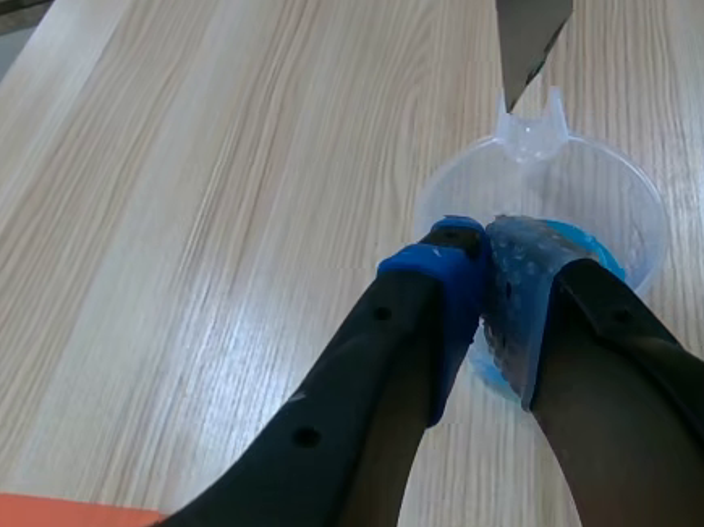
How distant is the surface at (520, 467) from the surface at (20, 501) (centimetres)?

23.1 centimetres

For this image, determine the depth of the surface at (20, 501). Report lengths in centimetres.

31.3 centimetres

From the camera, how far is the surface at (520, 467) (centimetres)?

26.7 centimetres

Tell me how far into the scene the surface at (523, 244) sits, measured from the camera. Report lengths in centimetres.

11.7 centimetres

